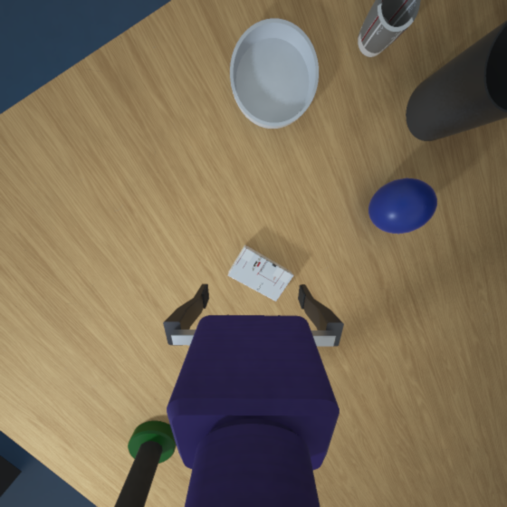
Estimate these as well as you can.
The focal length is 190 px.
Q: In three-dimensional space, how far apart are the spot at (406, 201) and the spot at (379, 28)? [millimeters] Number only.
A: 190
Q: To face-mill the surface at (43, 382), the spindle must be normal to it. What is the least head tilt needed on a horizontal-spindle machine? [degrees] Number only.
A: 90
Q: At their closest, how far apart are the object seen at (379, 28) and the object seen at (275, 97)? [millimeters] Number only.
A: 61
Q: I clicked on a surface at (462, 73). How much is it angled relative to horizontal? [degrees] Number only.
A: 89
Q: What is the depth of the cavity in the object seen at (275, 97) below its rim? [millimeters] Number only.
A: 16
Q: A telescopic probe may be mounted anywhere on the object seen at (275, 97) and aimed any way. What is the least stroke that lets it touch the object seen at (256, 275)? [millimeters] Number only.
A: 160
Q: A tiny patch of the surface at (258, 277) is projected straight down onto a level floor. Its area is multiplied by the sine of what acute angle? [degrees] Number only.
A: 90
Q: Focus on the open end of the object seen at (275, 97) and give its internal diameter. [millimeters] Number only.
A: 100
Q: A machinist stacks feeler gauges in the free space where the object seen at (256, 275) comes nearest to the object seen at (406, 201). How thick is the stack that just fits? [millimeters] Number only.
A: 135
